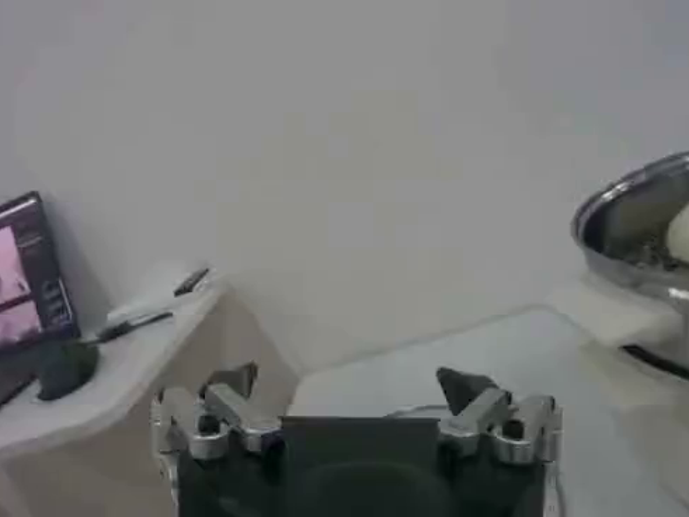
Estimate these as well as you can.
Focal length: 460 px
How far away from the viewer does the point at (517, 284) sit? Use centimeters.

About 71 cm

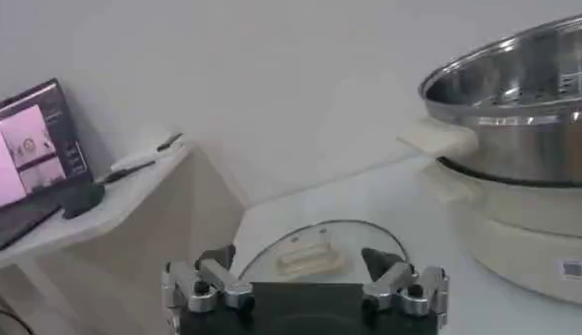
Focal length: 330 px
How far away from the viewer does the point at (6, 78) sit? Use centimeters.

About 77 cm

